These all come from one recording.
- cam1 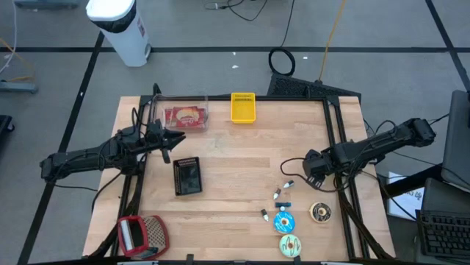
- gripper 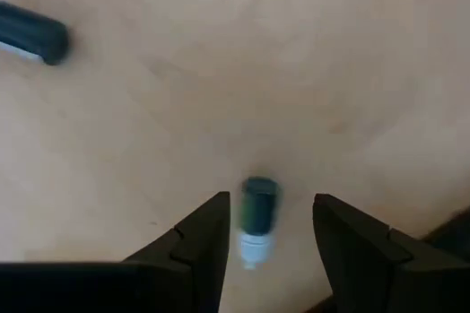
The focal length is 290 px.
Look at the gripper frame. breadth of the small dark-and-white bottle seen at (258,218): 18 millimeters.
